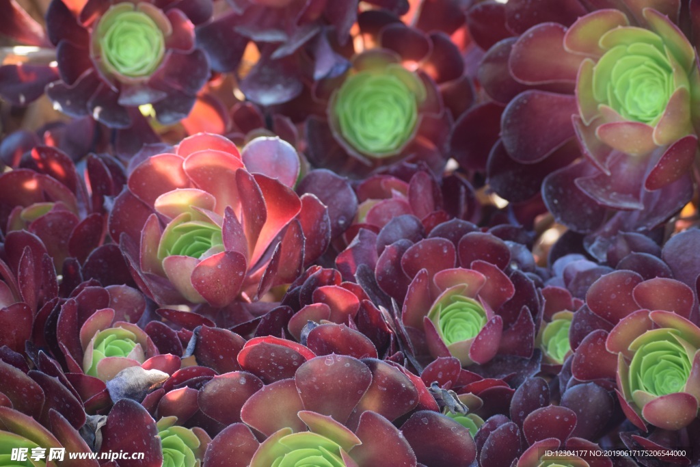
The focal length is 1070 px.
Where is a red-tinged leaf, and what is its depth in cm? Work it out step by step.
Location: (275, 211)
Edge pixels: (254, 263), (279, 181)
Span in pixels = sqrt((279 - 254)^2 + (263 - 181)^2) = 86 px
Physical span: about 5.2 cm
Distance from the camera = focal length * physical span / span in pixels = 1070 * 5.2 / 86 = 64.7 cm
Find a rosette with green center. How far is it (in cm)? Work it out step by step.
Location: (378, 110)
Edge pixels: (345, 142), (414, 74)
Span in pixels = sqrt((414 - 345)^2 + (142 - 74)^2) = 97 px
Physical span: about 7.9 cm
Distance from the camera = focal length * physical span / span in pixels = 1070 * 7.9 / 97 = 87.1 cm
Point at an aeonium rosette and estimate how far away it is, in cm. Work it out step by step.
Location: (217, 222)
Edge pixels: (112, 232), (324, 207)
Span in pixels = sqrt((324 - 112)^2 + (232 - 207)^2) = 213 px
Physical span: about 13.1 cm
Distance from the camera = focal length * physical span / span in pixels = 1070 * 13.1 / 213 = 65.8 cm
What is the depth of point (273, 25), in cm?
82.9
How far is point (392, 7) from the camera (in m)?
0.851
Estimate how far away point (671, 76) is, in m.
0.712
